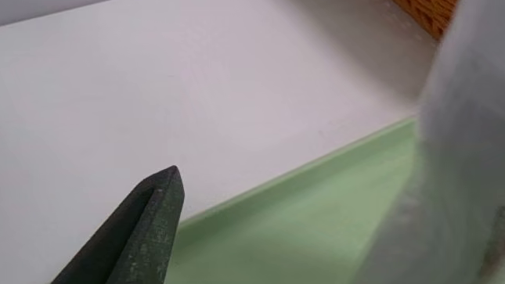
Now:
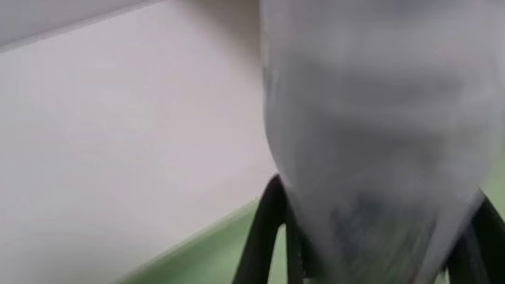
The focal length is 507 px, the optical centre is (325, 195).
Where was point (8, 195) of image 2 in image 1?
[101, 134]
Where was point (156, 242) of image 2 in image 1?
[229, 188]
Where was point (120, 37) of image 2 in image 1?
[201, 3]
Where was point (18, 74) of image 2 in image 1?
[110, 29]
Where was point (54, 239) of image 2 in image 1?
[141, 176]
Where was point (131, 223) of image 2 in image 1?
[208, 169]
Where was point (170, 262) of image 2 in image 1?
[244, 204]
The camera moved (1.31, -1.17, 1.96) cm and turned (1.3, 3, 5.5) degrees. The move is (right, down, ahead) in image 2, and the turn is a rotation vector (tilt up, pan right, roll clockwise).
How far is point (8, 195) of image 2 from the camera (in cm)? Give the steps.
In image 1: (101, 134)
Lens distortion: small
Corrected for the turn = (101, 134) rotated by (-1.3, -3, -5.5) degrees = (65, 168)
Disparity in x = 65 − 8 = 57 px
Pixels from centre = 65 − 325 = -260 px
Depth = (focal length × move right − pixels from centre × move ahead) ÷ disparity = (507 × 1.31 − (-260) × 1.96) ÷ 57 = (664.17 − (-509.6)) ÷ 57 = 1173.77 ÷ 57 = 20.6 cm
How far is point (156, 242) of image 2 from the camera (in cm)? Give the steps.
In image 1: (229, 188)
Lens distortion: small
Corrected for the turn = (229, 188) rotated by (-1.3, -3, -5.5) degrees = (202, 210)
Disparity in x = 202 − 156 = 46 px
Pixels from centre = 202 − 325 = -123 px
Depth = (focal length × move right − pixels from centre × move ahead) ÷ disparity = (507 × 1.31 − (-123) × 1.96) ÷ 46 = (664.17 − (-241.08)) ÷ 46 = 905.25 ÷ 46 = 19.7 cm
